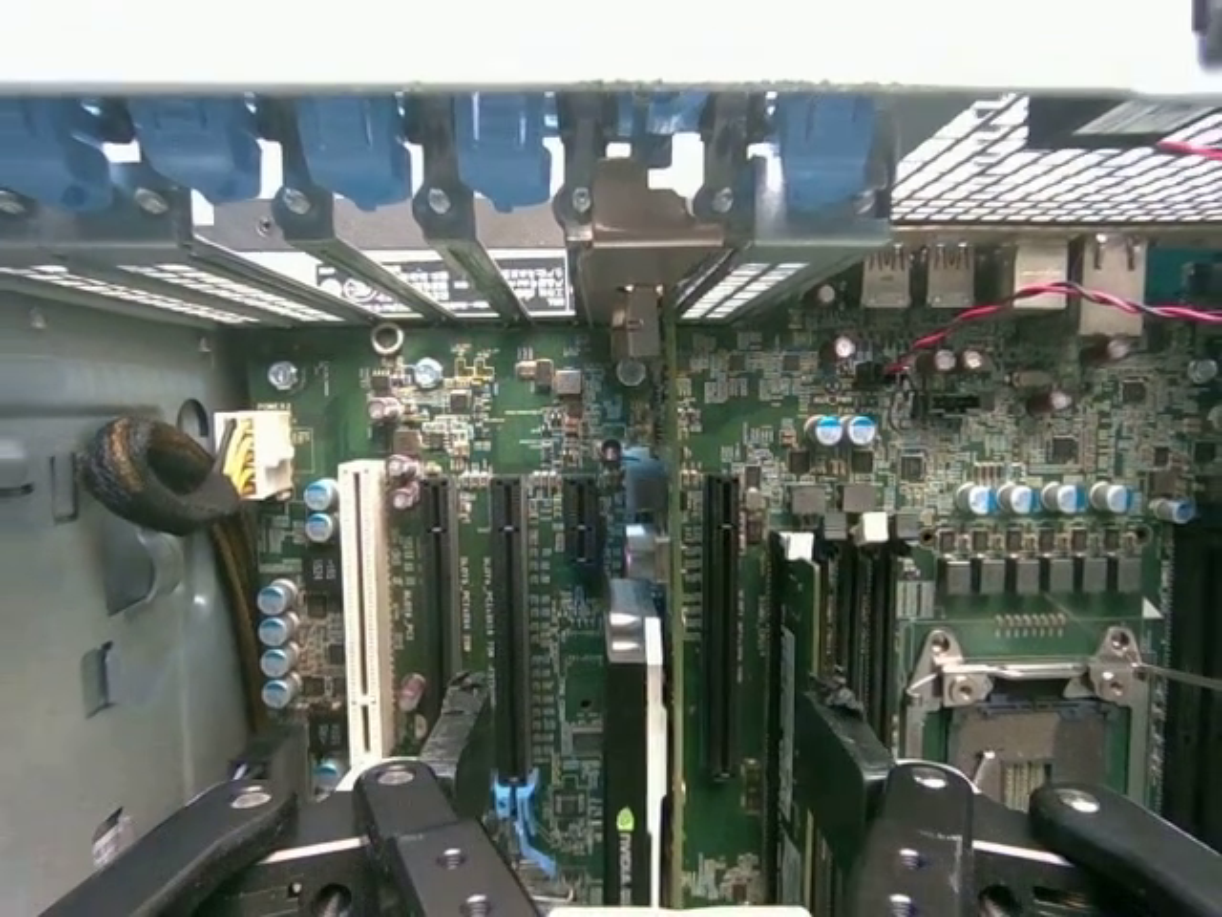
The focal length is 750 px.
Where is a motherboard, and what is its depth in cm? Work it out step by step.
Position in the image: (927, 530)
Edge pixels: (263, 621), (1169, 571)
Apparent size = sqrt((1169 - 263)^2 + (621 - 571)^2) = 907 px
True size: about 27.0 cm
Distance from the camera = focal length * true size / apparent size = 750 * 27.0 / 907 = 22.3 cm
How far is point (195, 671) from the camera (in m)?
0.200
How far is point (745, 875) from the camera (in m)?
0.230
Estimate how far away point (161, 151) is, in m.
0.095
